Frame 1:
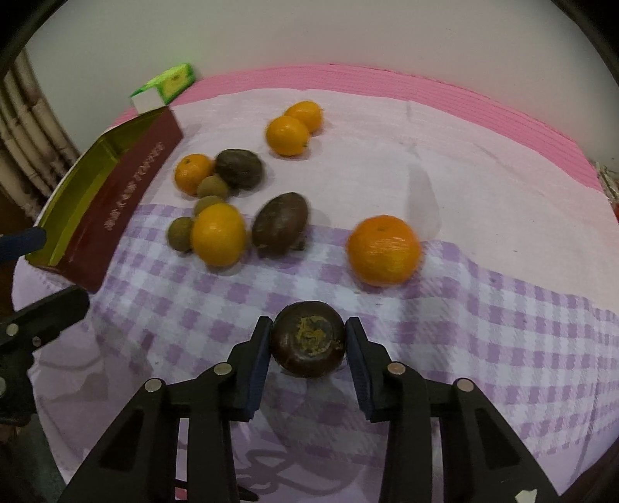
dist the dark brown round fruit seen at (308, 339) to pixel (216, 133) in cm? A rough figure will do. Somewhere around 26 centimetres.
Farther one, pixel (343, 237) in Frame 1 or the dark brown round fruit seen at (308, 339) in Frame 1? My answer is pixel (343, 237) in Frame 1.
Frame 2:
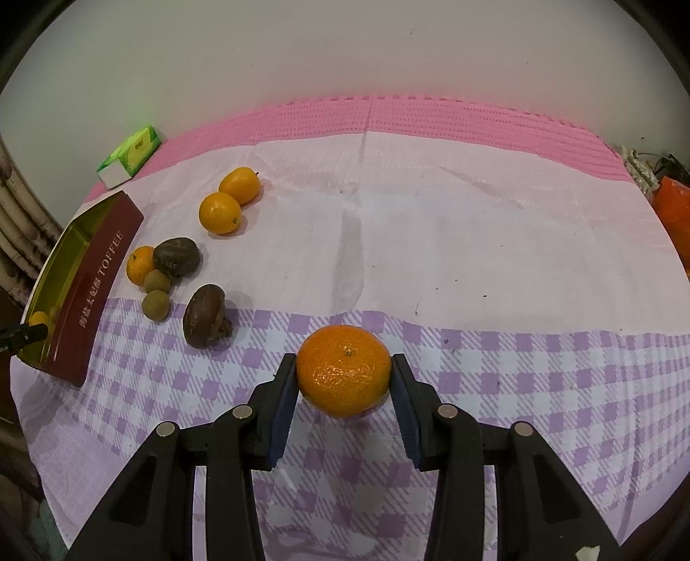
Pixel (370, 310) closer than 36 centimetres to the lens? yes
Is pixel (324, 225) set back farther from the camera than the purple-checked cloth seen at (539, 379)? yes
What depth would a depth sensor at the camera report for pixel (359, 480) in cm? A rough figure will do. Close to 10 centimetres.
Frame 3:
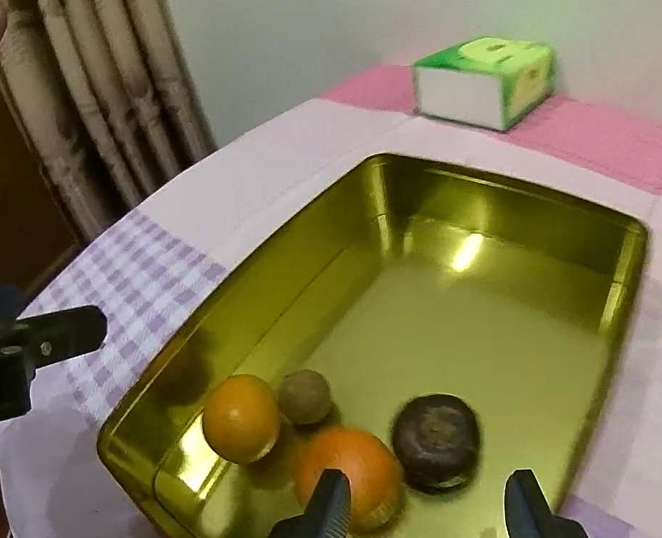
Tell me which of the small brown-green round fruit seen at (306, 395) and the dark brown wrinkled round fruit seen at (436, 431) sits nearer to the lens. The dark brown wrinkled round fruit, I think.
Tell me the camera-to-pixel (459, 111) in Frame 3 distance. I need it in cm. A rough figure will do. It's 39 centimetres away.
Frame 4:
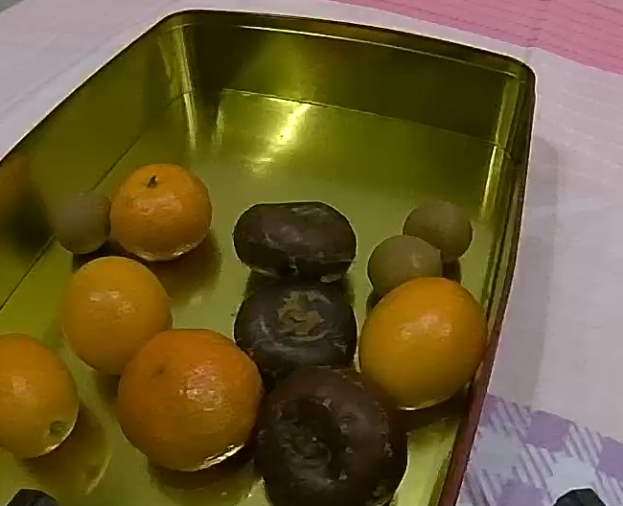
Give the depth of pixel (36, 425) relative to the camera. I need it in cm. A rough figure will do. Roughly 15 centimetres from the viewpoint.
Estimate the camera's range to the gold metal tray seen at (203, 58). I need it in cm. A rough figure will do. Looks like 29 centimetres.
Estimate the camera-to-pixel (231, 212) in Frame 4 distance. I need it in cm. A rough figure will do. 24 centimetres.
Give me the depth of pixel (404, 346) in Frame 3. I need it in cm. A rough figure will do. It's roughly 22 centimetres from the lens.
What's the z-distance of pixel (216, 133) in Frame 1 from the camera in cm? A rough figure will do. It's 24 centimetres away.
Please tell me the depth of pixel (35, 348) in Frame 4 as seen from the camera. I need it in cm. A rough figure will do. I'd say 16 centimetres.
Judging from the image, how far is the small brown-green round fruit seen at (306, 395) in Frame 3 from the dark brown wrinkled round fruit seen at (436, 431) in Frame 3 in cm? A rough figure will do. The distance is about 6 centimetres.
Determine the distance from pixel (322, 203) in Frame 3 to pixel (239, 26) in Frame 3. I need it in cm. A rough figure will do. 71 centimetres or so.
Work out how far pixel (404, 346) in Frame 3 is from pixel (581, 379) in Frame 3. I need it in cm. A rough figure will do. I'd say 9 centimetres.
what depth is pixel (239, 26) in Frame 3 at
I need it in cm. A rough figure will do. I'd estimate 77 centimetres.
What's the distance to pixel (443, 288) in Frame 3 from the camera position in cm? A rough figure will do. 24 centimetres, roughly.
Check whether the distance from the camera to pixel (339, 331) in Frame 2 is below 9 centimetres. no
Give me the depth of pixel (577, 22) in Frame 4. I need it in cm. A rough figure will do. Depth: 37 centimetres.
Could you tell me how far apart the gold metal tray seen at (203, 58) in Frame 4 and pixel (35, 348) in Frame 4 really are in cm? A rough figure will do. 18 centimetres or so.
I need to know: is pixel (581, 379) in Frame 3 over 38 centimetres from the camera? no
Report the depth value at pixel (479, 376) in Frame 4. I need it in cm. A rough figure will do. I'd say 13 centimetres.
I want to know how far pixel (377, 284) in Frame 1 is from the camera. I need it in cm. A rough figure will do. Its depth is about 12 centimetres.
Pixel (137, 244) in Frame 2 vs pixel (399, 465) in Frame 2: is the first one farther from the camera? yes
